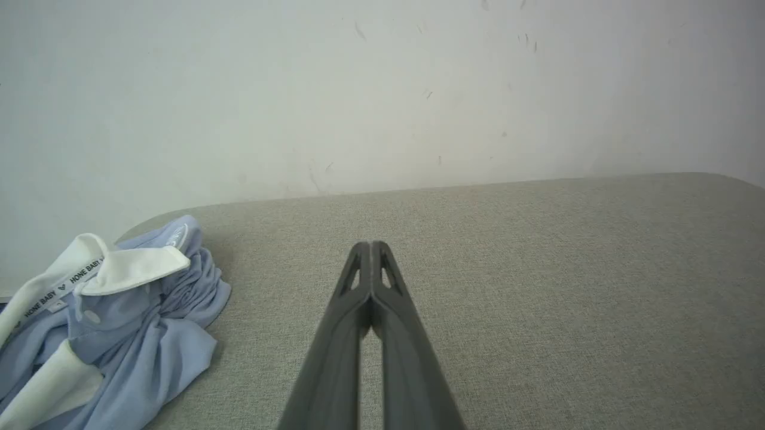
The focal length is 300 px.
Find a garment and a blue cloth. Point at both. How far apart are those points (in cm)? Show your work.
Garment: at (121, 333), depth ≈ 20.7 cm
Blue cloth: at (147, 344), depth ≈ 21.3 cm
Offset across the image ≈ 1.9 cm
Depth offset = 21.3 − 20.7 = 0.6 cm
Distance = √(offset across the image² + depth offset²) = √(1.9² + 0.6²) = 2.0 cm
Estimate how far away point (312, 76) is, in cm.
50.5
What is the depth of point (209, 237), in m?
0.391
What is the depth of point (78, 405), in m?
0.187
